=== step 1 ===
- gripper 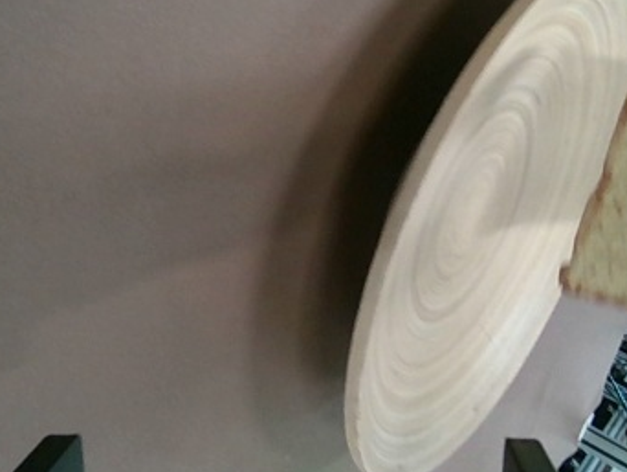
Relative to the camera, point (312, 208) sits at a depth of 28.9 cm.
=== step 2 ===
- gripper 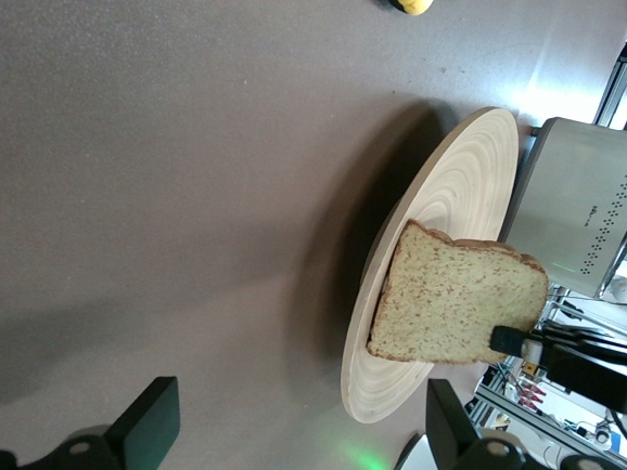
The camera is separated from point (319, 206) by 26.0 cm.
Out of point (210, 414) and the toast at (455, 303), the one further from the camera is the toast at (455, 303).
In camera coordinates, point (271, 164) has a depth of 21.3 cm.
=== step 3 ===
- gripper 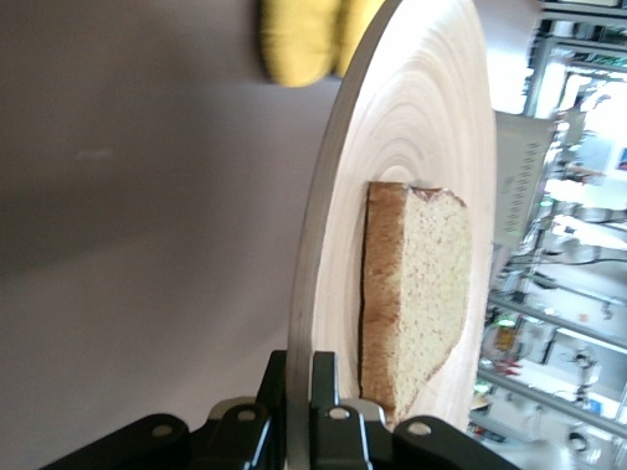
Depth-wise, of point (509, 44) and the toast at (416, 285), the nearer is the toast at (416, 285).
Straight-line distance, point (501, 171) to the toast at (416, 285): 69.1 cm.
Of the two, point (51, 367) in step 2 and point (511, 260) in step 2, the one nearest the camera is point (51, 367) in step 2.
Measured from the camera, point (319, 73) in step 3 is 39.4 cm away.
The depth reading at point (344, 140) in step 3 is 15.2 cm.
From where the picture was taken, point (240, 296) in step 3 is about 42.3 cm away.
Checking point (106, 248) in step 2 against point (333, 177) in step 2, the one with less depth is point (106, 248) in step 2.
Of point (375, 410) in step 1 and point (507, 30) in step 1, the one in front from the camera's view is point (507, 30) in step 1.
